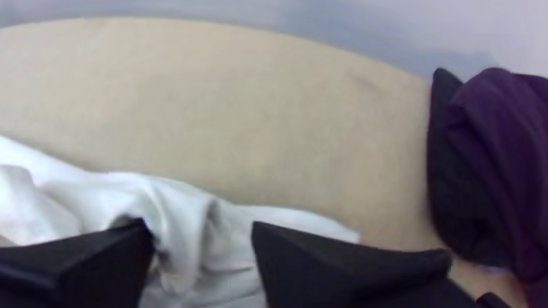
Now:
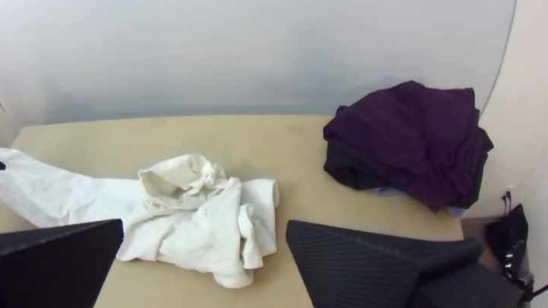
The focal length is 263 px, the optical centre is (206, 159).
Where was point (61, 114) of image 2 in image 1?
[3, 21]
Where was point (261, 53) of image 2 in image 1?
out of view
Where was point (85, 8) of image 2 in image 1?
out of view
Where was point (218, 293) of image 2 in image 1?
out of view
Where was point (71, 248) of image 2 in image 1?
on the gripper
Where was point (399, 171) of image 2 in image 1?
[541, 254]
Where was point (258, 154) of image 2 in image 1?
[282, 119]
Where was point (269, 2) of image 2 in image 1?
out of view
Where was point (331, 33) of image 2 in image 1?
out of view
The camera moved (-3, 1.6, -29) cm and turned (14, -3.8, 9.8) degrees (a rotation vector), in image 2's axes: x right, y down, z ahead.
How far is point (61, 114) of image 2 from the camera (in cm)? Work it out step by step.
In image 1: (3, 21)
Lens distortion: too large to triangulate
Estimated depth ≈ 89.9 cm
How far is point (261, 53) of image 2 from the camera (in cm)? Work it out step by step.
In image 1: out of view, so can't triangulate
Estimated depth ≈ 54.8 cm
